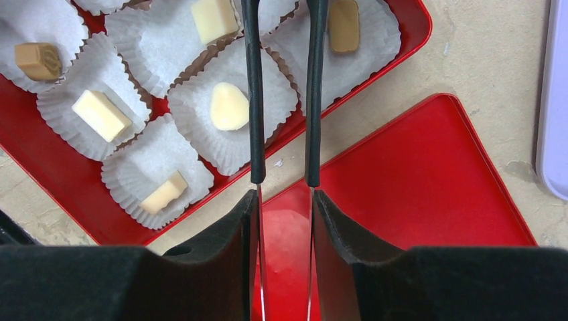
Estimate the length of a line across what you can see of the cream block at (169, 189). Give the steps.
Real size ≈ 3.8 cm
Opposite edges: (146, 211), (183, 178)
Size in the image = √((183 - 146)² + (211 - 178)²) = 50 px
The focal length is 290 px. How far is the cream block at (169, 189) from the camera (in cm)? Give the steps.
Depth = focal length × real size / size in the image = 290 × 3.8 / 50 = 22.0 cm
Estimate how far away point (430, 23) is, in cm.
14.8
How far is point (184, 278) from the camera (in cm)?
4.6
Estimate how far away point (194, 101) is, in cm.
21.5
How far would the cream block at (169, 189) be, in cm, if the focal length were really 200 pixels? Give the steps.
Depth = focal length × real size / size in the image = 200 × 3.8 / 50 = 15.2 cm
